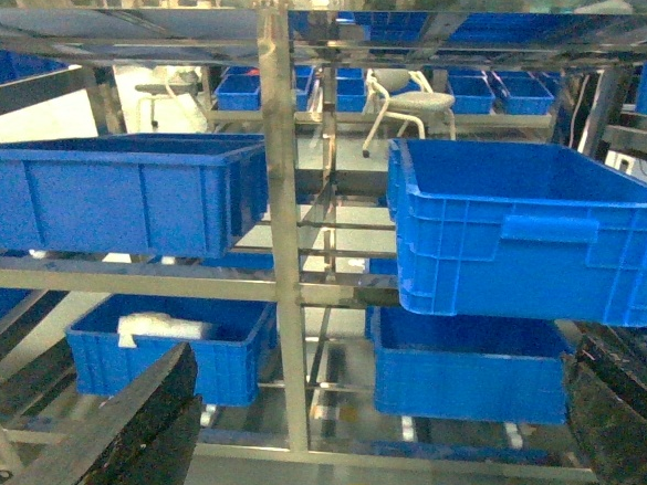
Range to the spot at pixel 61,373, in millimeters? Just the number.

1147

what's the real distance the spot at pixel 61,373 to the spot at pixel 571,139
(in millimeters) Just the number.

1482

Which is farther out, the spot at pixel 2,359 or the spot at pixel 82,11?

spot at pixel 2,359

